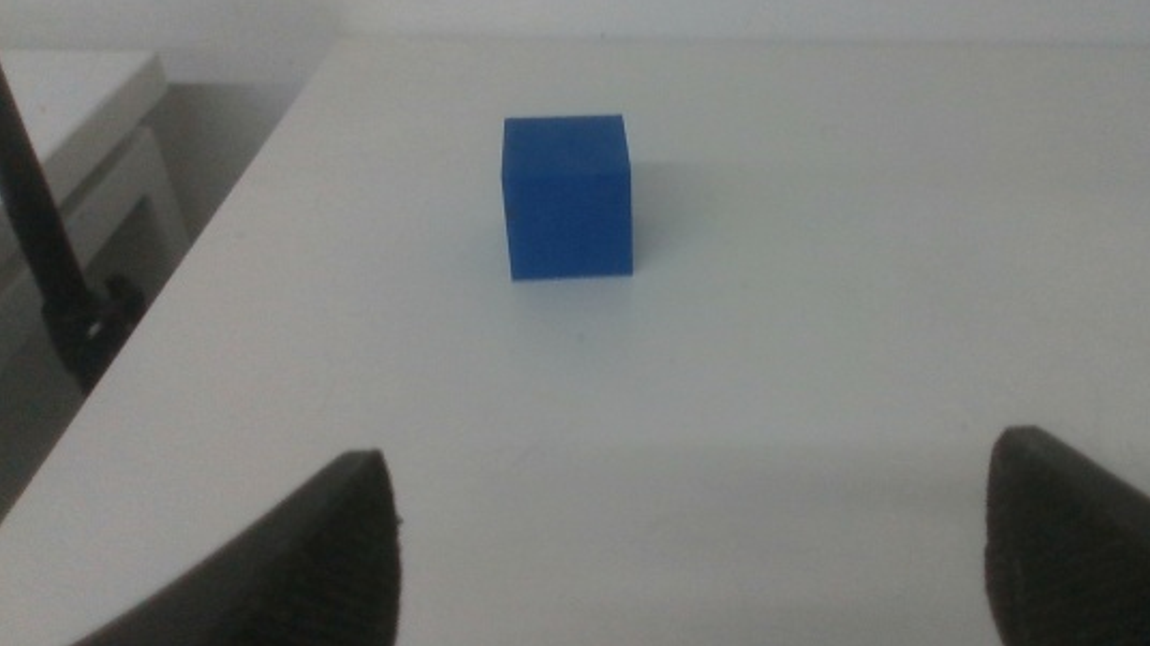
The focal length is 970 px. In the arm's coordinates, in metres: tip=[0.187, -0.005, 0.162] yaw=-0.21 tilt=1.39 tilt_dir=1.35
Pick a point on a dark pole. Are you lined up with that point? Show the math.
Dark pole: at (35, 198)
Spot straight below the gripper: below the image
Error right in the image ≈ -0.280 m
Error up in the image ≈ 0.300 m
Image right, in the arm's axes = (cos(yaw), sin(yaw)) = (cos(-0.21), sin(-0.21)) = (0.978, -0.208)
Image up, in the arm's axes = (-sin(yaw), cos(yaw)) = (0.208, 0.978)
Move = error right · image right + error up · image up = -0.280 · (0.978, -0.208) + 0.300 · (0.208, 0.978) = (-0.211, 0.352) m
Goal = tip + move = (0.187, -0.005) + (-0.211, 0.352) = (-0.024, 0.347) m
Distance to move = √((-0.211)² + 0.352²) = 0.410 m
Lined up (within 0.02 m)? 0.410 ≥ 0.02, so no
